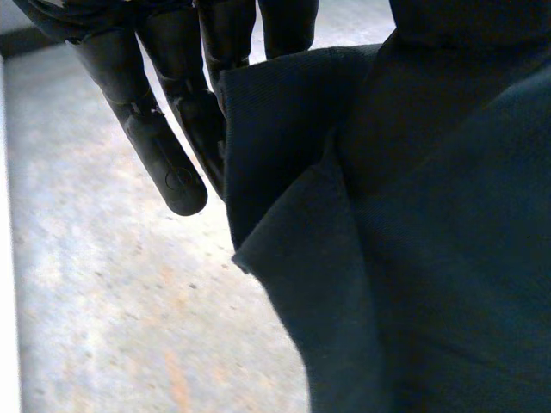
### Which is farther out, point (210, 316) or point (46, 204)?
point (46, 204)

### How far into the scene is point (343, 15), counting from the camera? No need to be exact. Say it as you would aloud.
one hundred sixteen centimetres

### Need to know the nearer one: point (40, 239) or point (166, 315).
point (166, 315)

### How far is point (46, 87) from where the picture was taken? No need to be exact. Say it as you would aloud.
one hundred one centimetres

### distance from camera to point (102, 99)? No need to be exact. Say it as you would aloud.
ninety-five centimetres

